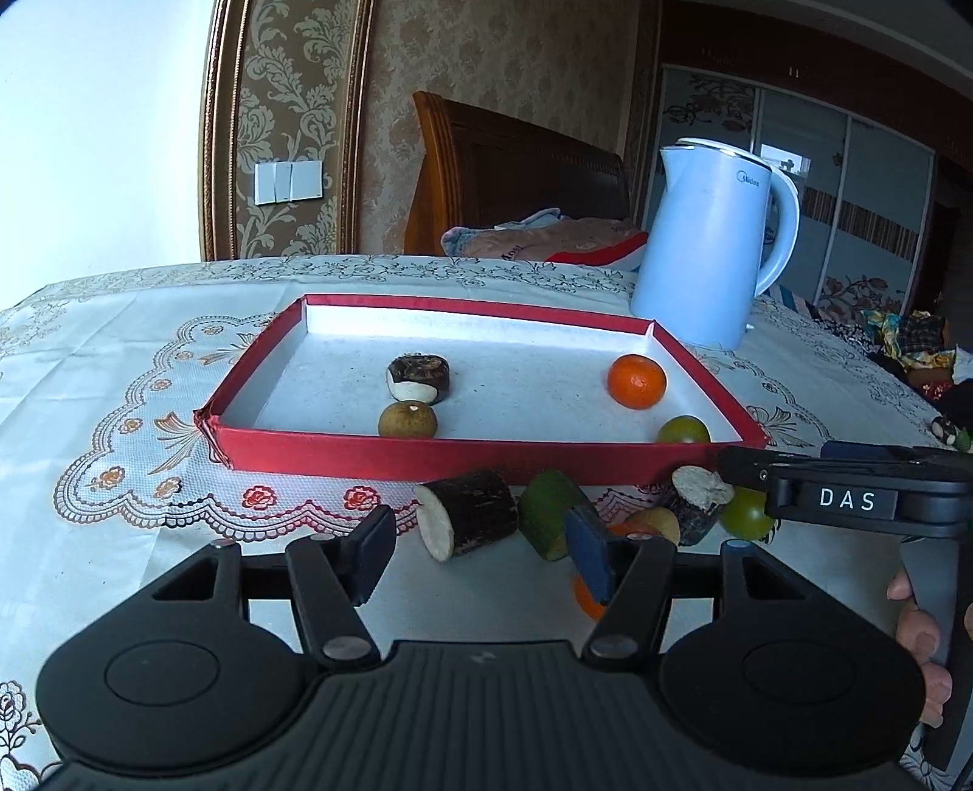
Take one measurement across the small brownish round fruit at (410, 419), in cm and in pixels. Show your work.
Physical size ≈ 3.0 cm
Opposite edges: (379, 419), (436, 419)
Apparent size = 436 - 379 = 57 px
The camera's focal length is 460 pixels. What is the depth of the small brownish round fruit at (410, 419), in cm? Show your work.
Distance from the camera = focal length × physical size / apparent size = 460 × 3.0 / 57 = 24.2 cm
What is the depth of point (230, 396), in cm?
23.0
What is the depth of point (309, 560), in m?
0.085
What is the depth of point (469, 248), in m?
1.148
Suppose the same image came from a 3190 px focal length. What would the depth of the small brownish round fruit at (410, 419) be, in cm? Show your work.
Distance from the camera = focal length × physical size / apparent size = 3190 × 3.0 / 57 = 167.9 cm
